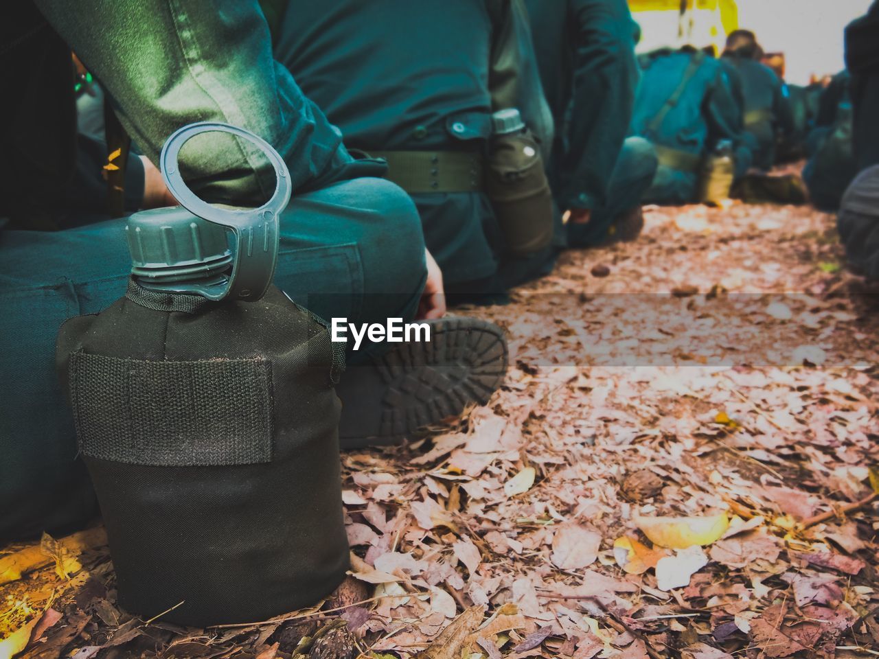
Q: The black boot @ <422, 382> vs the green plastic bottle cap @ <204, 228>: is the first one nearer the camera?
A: No.
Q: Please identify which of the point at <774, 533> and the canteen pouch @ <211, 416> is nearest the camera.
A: The canteen pouch @ <211, 416>.
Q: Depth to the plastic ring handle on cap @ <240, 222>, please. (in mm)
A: 407 millimeters.
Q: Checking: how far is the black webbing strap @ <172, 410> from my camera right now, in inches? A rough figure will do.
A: 17 inches.
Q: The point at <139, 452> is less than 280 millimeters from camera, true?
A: No.
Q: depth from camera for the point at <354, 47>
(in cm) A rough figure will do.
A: 80 centimeters.
